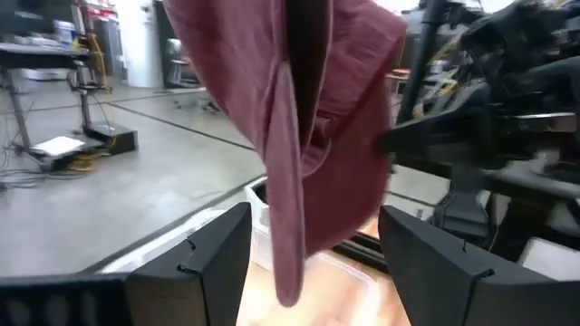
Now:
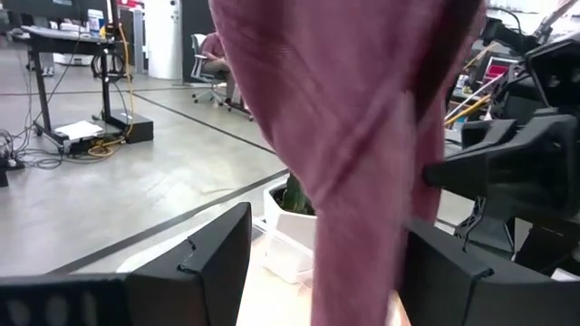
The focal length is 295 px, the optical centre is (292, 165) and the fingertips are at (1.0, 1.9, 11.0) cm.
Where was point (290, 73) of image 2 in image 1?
[231, 62]
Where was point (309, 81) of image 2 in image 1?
[238, 67]
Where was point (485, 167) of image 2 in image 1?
[425, 132]
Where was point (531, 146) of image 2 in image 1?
[459, 111]
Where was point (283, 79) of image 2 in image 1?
[228, 67]
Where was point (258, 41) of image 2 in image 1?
[204, 38]
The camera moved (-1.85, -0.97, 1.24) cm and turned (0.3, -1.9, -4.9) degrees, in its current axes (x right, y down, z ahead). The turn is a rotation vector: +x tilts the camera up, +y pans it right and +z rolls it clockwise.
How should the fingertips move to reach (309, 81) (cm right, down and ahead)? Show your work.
Match in image 1: (238, 67)
Lens distortion: small
Corrected for the turn = (238, 67) rotated by (-0.3, 1.9, 4.9) degrees = (257, 65)
Parallax in x = 257 - 309 = -52 px
Pixels from centre = 257 - 292 = -35 px
Depth = (focal length * move right - pixels from centre * move ahead) / parallax = (295 * (-1.85) - (-35) * 1.24) / (-52) = (-545.75 - (-43.4)) / (-52) = -502.35 / (-52) = 9.7 cm
Right of the camera = (x - centre x) * depth / focal length = (309 - 292) * 9.7 / 295 = 0.6 cm
Down from the camera = (y - centre y) * depth / focal length = (81 - 165) * 9.7 / 295 = -2.8 cm
Offset = (right, down, depth) - fingertips = (0.6, -2.8, 9.7) - (1.0, 1.9, 11.0) = (-0.4, -4.7, -1.3) cm
Between the fingers? no
